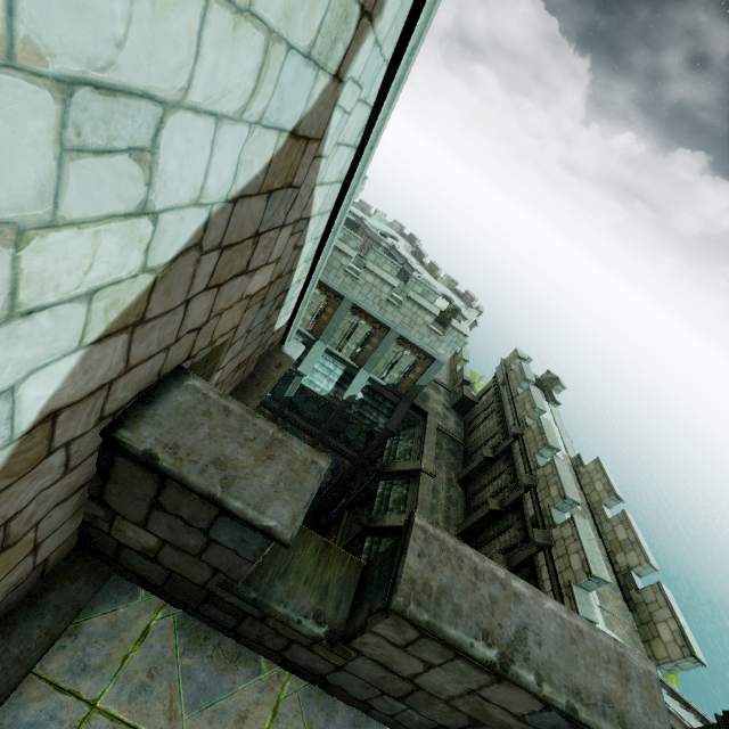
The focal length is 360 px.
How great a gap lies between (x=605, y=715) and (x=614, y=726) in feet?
0.26

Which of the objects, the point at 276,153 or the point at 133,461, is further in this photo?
the point at 133,461

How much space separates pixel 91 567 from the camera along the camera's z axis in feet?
9.43

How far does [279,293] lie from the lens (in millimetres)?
4031

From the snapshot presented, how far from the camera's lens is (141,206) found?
132 cm

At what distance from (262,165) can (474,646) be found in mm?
3166

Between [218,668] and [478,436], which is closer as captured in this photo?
[218,668]

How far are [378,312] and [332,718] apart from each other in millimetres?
18672

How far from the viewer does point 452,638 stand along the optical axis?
91.0 inches

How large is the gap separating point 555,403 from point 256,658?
24.9 meters

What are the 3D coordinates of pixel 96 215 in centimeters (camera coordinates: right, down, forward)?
(-85, -47, 116)

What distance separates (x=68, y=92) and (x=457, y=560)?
3.09 metres

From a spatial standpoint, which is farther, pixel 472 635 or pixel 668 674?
pixel 668 674

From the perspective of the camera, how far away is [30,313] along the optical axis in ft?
3.80

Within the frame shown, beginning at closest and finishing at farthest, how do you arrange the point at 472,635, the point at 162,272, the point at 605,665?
the point at 162,272 < the point at 472,635 < the point at 605,665

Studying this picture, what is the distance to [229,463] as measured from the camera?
7.62ft

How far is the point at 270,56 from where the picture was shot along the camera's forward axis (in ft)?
4.83

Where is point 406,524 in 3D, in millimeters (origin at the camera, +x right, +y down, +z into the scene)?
(314, 1209, 2754)

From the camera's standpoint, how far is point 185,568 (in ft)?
8.79

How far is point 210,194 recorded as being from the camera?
1.66 metres

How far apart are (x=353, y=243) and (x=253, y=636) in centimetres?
2196

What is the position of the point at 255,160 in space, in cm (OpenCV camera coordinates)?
(-55, -104, 186)

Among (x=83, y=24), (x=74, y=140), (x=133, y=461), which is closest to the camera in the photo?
(x=83, y=24)
